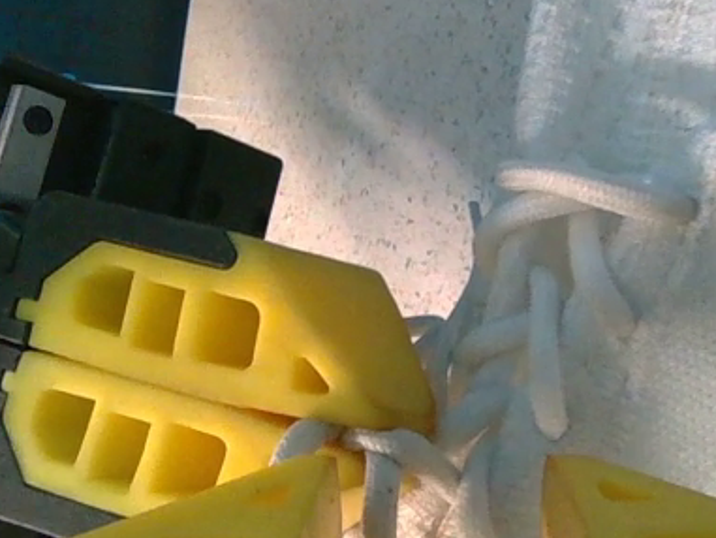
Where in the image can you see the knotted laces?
[549,316]

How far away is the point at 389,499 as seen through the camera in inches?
4.15

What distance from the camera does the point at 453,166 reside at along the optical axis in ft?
0.750

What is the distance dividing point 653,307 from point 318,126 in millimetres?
245

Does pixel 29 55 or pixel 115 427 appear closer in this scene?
pixel 115 427

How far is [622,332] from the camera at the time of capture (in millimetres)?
116

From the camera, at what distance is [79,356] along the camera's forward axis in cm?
12.3

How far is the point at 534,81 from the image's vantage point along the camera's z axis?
4.87 inches

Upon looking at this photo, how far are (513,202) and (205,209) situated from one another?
0.252 feet

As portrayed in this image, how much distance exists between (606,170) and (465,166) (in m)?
0.108

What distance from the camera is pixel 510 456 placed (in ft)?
0.384

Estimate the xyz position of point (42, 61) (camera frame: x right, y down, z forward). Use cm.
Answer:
(-28.1, -18.6, 67.2)

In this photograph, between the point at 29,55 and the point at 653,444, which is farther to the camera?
the point at 29,55

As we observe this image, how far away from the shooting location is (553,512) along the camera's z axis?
0.086 m

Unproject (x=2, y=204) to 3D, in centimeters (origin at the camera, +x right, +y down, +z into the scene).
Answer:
(-6.9, -1.3, 15.0)

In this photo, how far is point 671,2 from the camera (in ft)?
0.382

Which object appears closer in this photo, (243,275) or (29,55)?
(243,275)

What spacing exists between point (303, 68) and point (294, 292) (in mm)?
267
